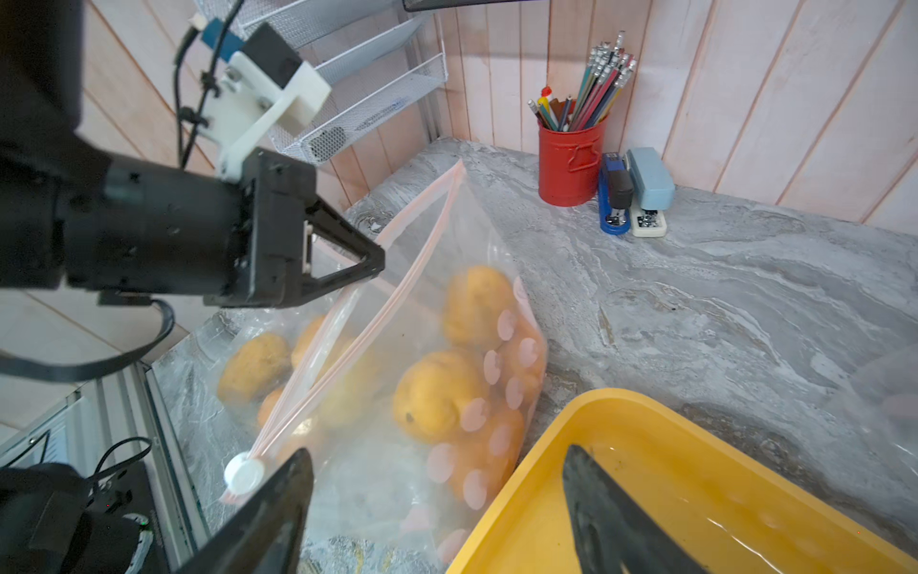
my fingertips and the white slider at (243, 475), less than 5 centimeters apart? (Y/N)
N
